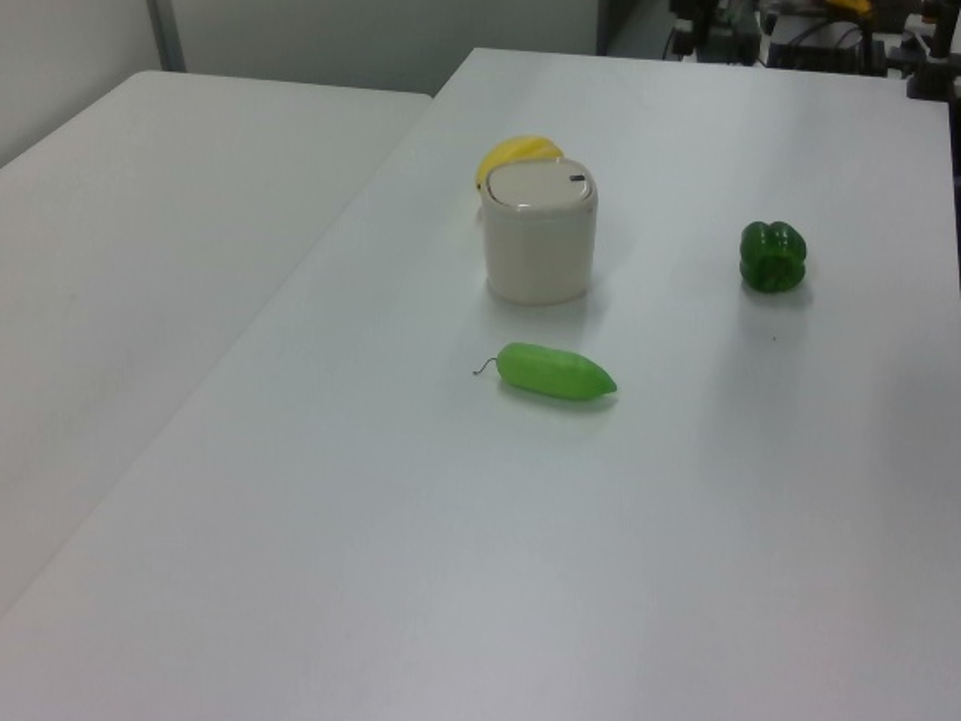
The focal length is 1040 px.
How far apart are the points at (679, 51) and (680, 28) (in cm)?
2.7
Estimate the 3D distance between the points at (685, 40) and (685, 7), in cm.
3.9
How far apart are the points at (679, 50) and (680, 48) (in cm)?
0.3
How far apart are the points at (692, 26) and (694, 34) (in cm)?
0.9
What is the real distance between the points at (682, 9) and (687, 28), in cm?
2.7
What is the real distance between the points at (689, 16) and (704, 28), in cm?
7.5
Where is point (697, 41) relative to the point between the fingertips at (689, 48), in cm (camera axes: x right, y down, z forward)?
1.3, -1.1, 1.4
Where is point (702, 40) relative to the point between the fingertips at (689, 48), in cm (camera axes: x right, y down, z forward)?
1.7, -1.2, 1.0
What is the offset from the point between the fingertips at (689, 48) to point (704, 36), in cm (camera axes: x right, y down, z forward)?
1.8, -1.5, 0.8
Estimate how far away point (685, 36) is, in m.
1.054
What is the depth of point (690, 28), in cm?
105.0
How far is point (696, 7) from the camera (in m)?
1.025
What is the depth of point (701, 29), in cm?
109.9
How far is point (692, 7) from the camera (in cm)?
101.9
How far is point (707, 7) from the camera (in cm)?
108.7
